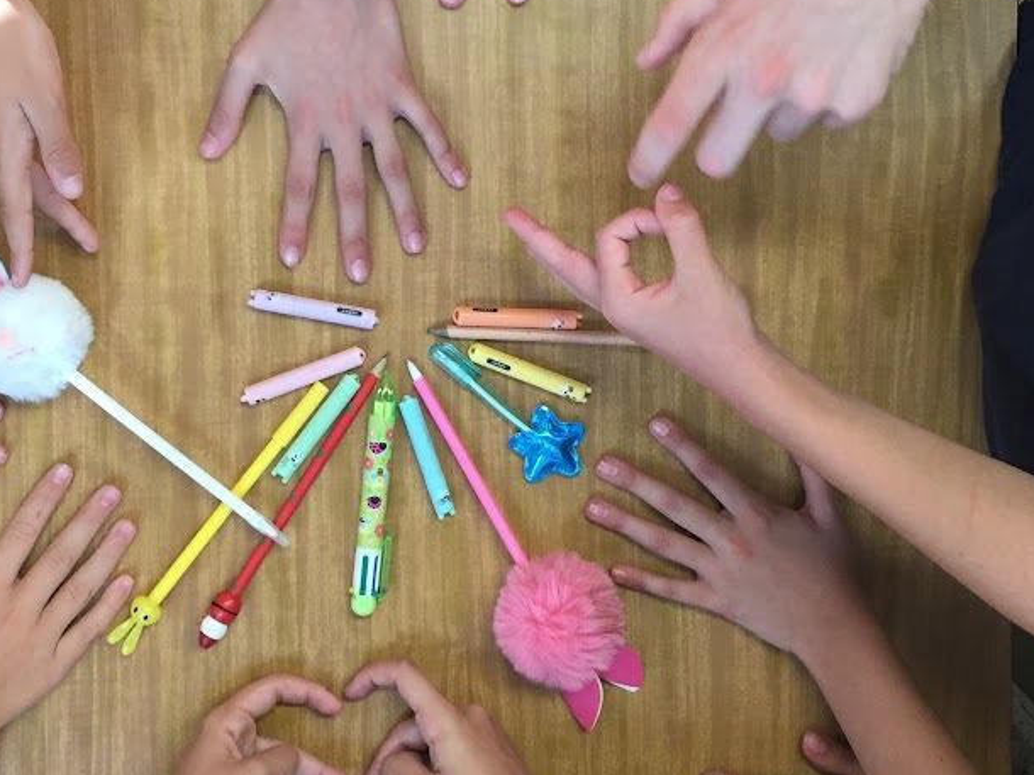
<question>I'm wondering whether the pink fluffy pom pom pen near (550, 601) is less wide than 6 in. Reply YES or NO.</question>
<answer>YES</answer>
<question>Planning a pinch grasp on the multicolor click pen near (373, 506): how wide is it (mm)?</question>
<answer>13 mm</answer>
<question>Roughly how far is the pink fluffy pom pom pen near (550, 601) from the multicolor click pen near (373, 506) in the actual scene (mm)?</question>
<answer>102 mm</answer>
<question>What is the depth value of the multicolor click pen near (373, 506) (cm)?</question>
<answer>82.0 cm</answer>
